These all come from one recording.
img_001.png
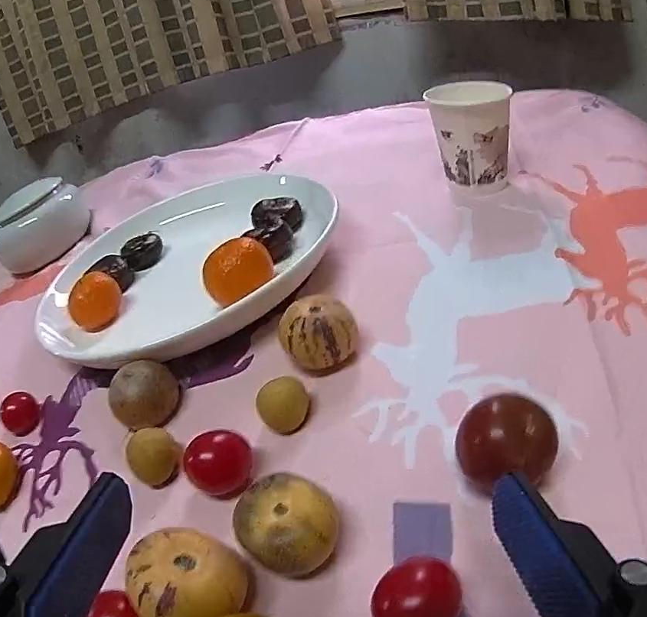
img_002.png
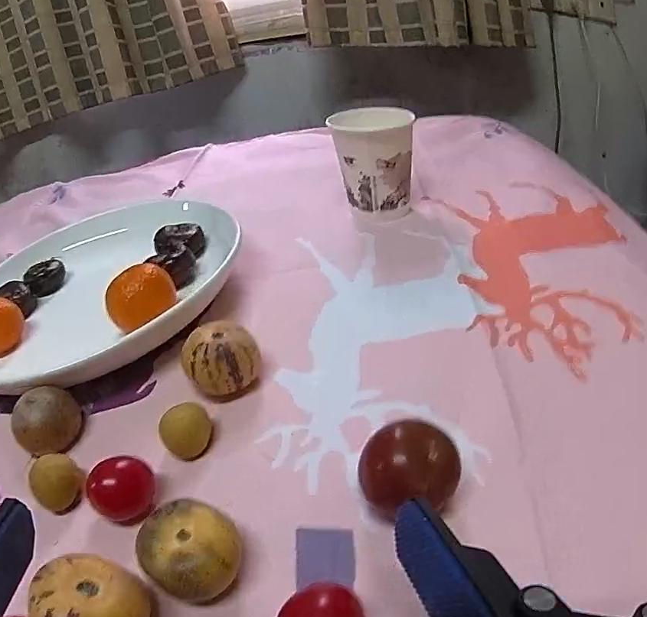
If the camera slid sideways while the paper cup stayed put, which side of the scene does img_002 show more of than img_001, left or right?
Right.
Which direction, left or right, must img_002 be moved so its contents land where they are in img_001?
Right.
